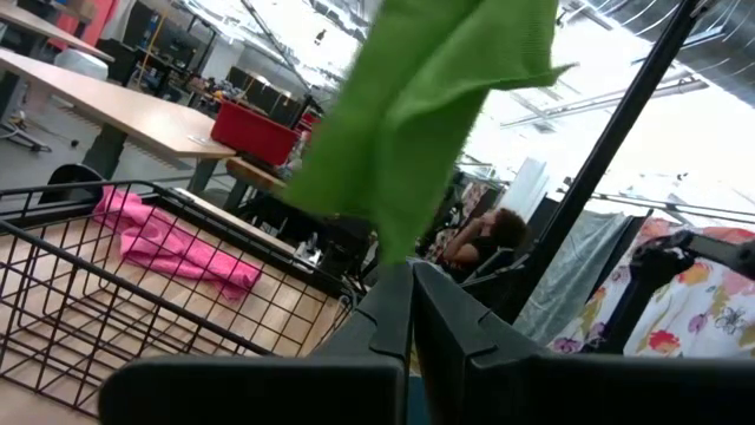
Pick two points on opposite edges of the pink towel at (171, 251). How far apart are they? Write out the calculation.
Actual size: about 24.6 cm
Edge pixels: (96, 205), (242, 294)
Size in the image = sqrt((242 - 96)^2 + (294 - 205)^2) = 171 px
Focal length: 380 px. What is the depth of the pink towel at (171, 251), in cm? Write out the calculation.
Distance from the camera = focal length * actual size / size in the image = 380 * 24.6 / 171 = 54.7 cm
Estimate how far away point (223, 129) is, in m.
2.038
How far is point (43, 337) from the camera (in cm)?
32.5
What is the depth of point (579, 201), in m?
0.736
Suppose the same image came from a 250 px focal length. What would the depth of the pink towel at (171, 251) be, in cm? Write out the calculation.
Distance from the camera = focal length * actual size / size in the image = 250 * 24.6 / 171 = 36.0 cm
